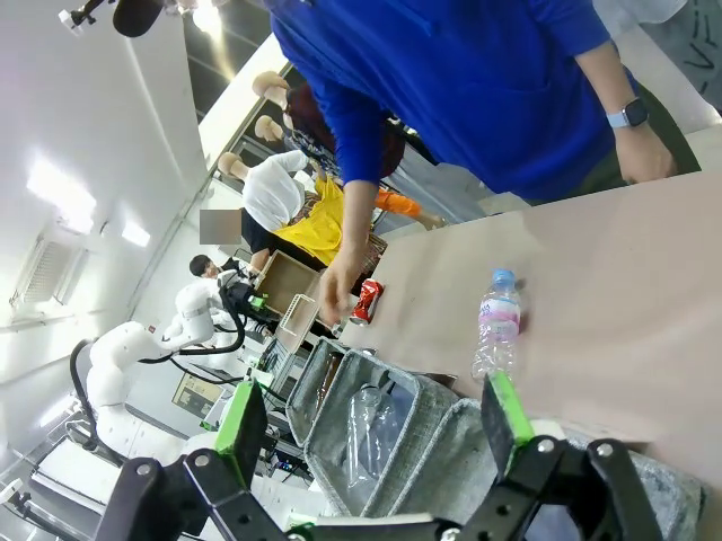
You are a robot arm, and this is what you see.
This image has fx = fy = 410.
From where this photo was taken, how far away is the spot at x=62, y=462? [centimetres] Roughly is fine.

roughly 296 centimetres

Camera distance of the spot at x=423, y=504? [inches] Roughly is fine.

roughly 16 inches

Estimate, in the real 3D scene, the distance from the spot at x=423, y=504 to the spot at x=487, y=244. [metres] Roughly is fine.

roughly 0.46 metres

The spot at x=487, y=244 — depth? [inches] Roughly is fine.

roughly 28 inches

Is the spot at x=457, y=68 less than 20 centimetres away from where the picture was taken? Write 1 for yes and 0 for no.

0

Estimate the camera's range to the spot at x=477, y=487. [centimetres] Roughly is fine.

roughly 41 centimetres

